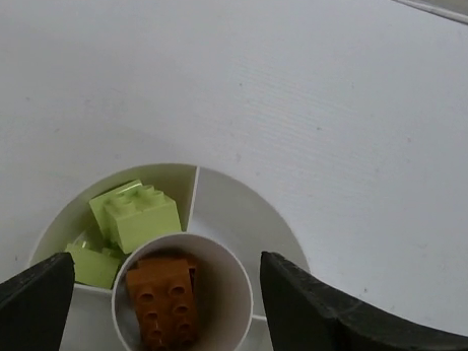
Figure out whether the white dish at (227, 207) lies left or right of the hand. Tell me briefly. From the hand's current position, the white dish at (227, 207) is to the right.
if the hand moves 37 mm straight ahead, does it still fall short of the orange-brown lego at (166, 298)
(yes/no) no
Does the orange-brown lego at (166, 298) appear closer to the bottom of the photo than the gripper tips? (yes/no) Yes.
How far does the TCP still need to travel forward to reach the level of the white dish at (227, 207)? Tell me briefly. The approach depth from the fingertips to the white dish at (227, 207) is about 68 mm.
